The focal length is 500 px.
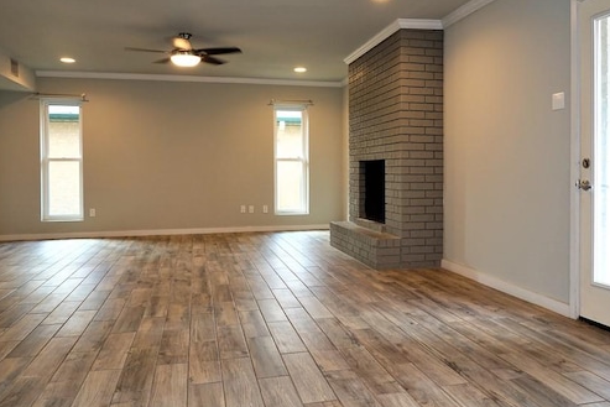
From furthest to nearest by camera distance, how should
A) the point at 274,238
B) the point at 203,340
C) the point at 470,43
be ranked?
the point at 274,238 > the point at 470,43 > the point at 203,340

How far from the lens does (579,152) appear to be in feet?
10.5

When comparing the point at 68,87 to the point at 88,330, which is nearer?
the point at 88,330

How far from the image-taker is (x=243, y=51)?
6371mm

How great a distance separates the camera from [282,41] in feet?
19.3

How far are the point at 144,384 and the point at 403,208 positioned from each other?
3290 millimetres

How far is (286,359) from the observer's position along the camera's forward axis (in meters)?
2.71

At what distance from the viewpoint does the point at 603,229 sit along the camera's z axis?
3.05 meters

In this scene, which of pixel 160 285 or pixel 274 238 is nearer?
pixel 160 285

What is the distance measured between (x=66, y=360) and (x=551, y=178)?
327cm

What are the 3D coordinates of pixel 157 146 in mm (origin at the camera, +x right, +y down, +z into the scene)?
(-2390, -933, 8240)

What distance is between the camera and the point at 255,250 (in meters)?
6.52

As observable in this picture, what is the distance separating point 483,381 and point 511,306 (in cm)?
148

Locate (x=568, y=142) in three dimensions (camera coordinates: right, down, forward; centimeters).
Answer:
(179, -41, 331)

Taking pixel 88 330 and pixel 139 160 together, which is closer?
pixel 88 330

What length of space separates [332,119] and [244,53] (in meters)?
2.61

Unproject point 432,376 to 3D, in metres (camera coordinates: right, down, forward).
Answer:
(0.62, 0.83, 2.43)

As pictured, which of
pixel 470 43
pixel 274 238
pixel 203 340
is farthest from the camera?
pixel 274 238

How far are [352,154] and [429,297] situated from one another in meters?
3.12

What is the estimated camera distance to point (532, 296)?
373 centimetres

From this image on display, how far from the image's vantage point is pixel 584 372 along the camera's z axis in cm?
242

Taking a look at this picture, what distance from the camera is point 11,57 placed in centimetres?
669

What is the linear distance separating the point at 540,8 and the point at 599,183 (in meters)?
1.43
